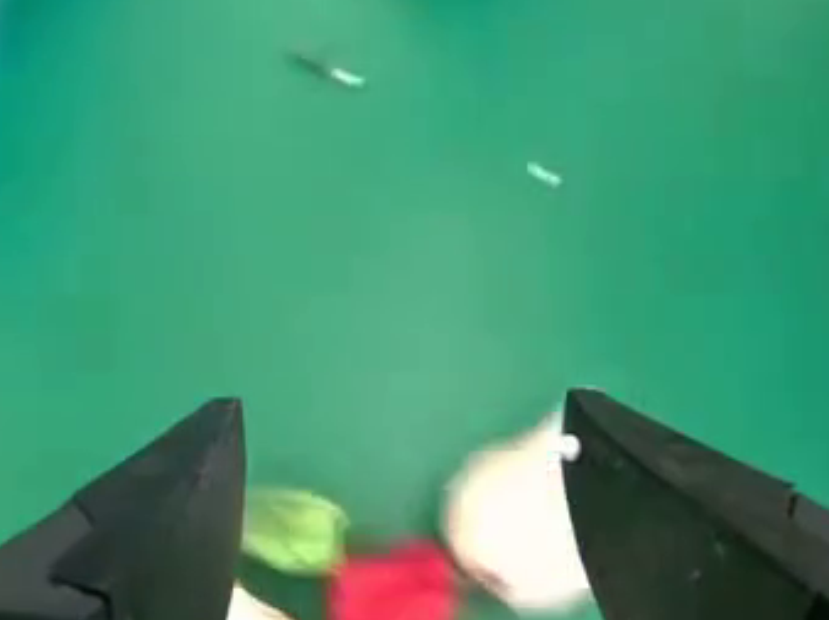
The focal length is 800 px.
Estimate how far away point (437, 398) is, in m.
0.252
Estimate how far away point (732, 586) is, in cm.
6.7
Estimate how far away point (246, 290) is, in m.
0.260
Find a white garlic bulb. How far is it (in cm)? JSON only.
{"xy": [504, 513], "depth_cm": 21.7}
